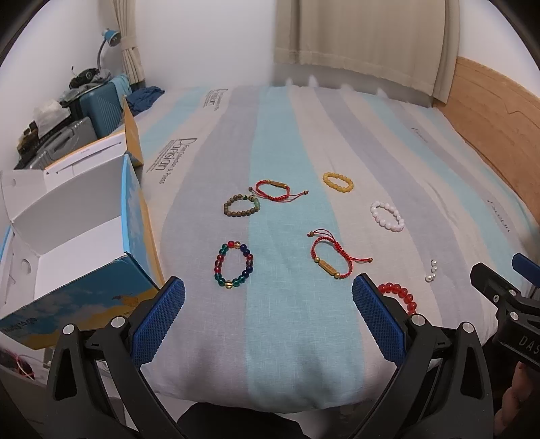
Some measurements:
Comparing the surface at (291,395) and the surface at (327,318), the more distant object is the surface at (327,318).
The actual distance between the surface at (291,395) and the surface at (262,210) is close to 11in.
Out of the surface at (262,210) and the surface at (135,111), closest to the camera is the surface at (262,210).
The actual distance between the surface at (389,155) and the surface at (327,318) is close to 21in.
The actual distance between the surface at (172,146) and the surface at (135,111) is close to 27in.
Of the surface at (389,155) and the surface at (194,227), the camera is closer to the surface at (194,227).
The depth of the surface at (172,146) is 22in.
